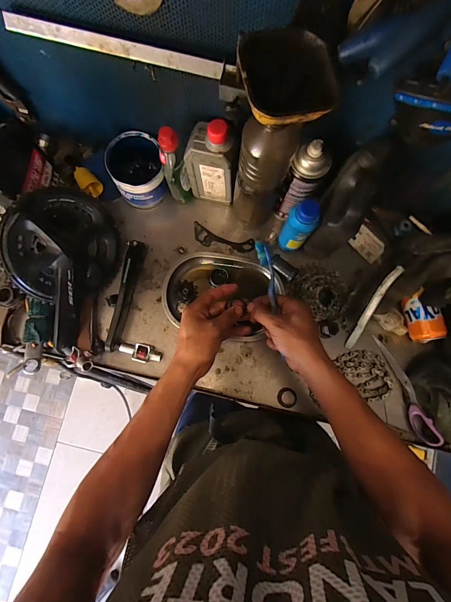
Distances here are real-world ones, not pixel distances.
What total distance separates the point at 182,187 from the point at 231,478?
1.561 feet

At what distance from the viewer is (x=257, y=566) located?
226 millimetres

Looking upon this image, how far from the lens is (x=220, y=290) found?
0.48 m

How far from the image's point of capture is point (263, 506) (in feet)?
0.94

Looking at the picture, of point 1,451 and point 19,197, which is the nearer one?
point 19,197

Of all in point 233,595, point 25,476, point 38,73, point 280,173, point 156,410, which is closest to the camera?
point 233,595

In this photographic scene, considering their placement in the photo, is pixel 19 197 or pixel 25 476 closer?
pixel 19 197

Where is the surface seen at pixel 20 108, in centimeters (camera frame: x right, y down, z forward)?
(-36.8, -34.7, 54.0)

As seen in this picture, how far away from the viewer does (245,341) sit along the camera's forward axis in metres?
0.56

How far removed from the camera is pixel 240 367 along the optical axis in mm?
555

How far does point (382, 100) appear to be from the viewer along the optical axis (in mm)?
389

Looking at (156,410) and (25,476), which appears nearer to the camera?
(156,410)

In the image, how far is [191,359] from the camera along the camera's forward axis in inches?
16.26

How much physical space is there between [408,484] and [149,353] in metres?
0.41

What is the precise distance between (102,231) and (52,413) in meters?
1.17

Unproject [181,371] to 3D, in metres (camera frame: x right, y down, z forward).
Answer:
(-0.060, 0.096, 0.409)

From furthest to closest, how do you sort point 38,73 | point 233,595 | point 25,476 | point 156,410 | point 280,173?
point 25,476
point 38,73
point 280,173
point 156,410
point 233,595

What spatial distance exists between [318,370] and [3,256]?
0.49 metres

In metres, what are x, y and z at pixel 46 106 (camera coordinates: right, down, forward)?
(-0.328, -0.356, 0.549)

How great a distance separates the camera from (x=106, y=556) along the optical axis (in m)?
0.33

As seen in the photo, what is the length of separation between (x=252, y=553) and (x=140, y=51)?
53.2 cm

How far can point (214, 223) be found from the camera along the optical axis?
60.5 cm

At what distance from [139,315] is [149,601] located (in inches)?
16.90
